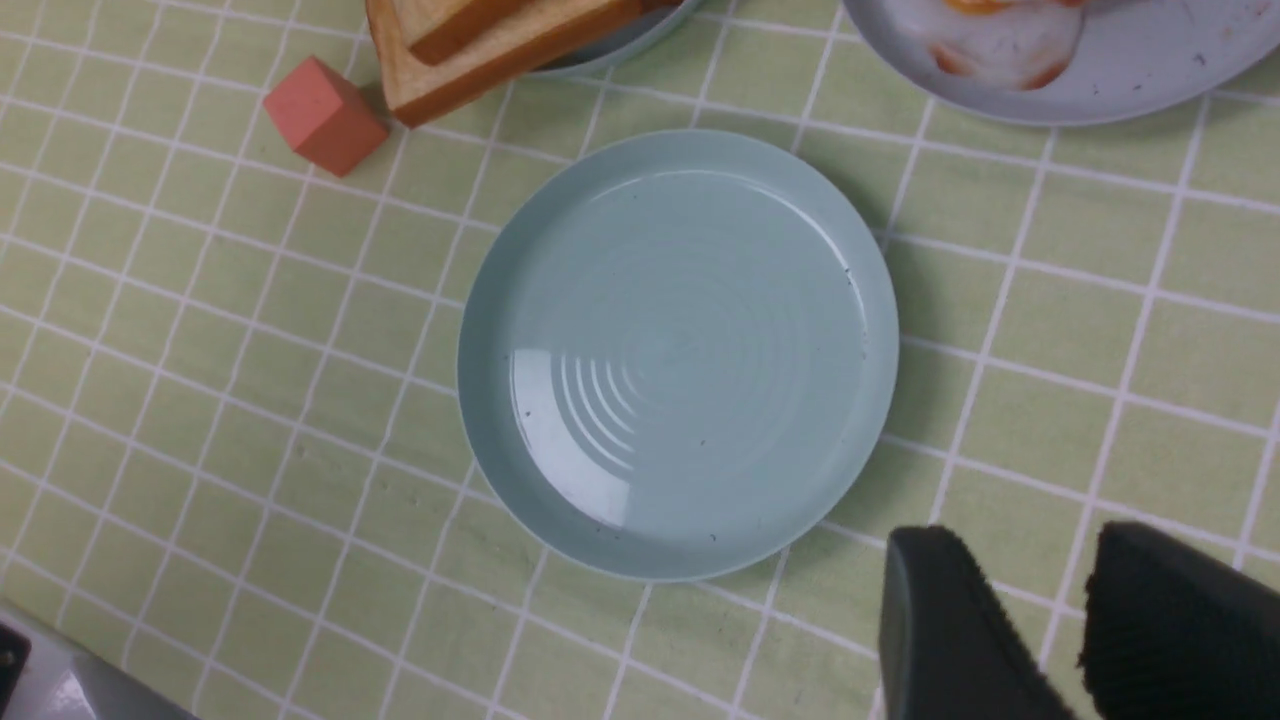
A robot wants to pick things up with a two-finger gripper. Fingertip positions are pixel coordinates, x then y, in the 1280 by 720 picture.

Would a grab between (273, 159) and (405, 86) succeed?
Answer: Yes

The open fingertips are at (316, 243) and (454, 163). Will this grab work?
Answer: No

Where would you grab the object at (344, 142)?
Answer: [[296, 163], [381, 87]]

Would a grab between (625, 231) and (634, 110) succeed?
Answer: Yes

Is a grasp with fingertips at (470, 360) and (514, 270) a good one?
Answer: No

